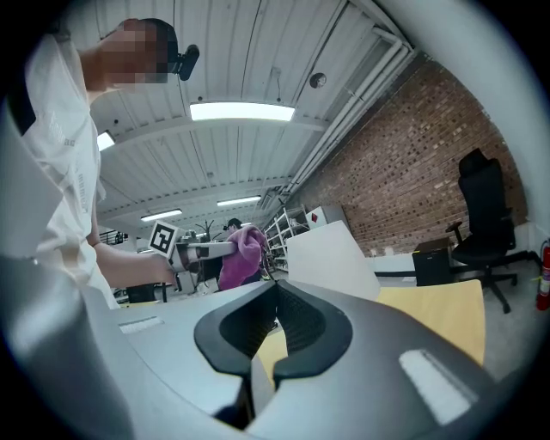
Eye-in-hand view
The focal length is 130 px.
Operator: Could you check if the point at (273,160) is closer to the camera than 6 m? Return a boolean.
Robot: true
Operator: Could you check if the point at (349,222) is closer to the camera than 3 m? Return a boolean.
Robot: true
Operator: Could you check if the point at (295,164) is closer to the camera than 2 m? Return a boolean.
Robot: false
